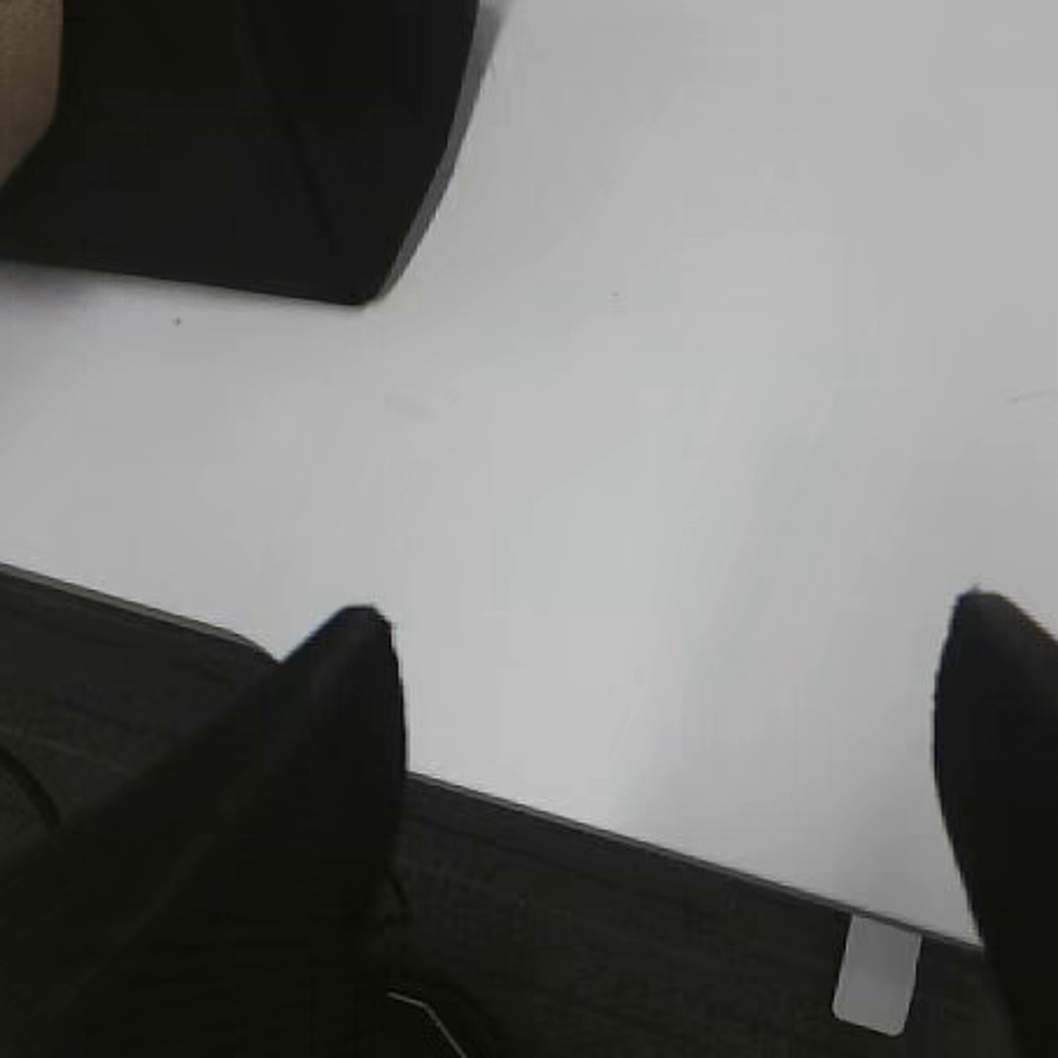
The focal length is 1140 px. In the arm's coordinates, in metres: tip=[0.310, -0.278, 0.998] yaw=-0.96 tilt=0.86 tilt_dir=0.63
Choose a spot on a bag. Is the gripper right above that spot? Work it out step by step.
Bag: at (217, 106)
Going straight down, the gripper lands at: (678, 957)
Offset right in the image ≈ -0.127 m
Offset up in the image ≈ 0.202 m
Image right, in the arm's axes = (cos(yaw), sin(yaw)) = (cos(-0.96), sin(-0.96)) = (0.574, -0.819)
Image up, in the arm's axes = (-sin(yaw), cos(yaw)) = (0.819, 0.574)
Move = offset right × image right + offset up × image up = -0.127 × (0.574, -0.819) + 0.202 × (0.819, 0.574) = (0.093, 0.220) m
Target = tip + move = (0.310, -0.278) + (0.093, 0.220) = (0.403, -0.058) m
Length of the move = √(0.093² + 0.220²) = 0.239 m
Lined up (within 0.02 m)? 0.239 ≥ 0.02, so no
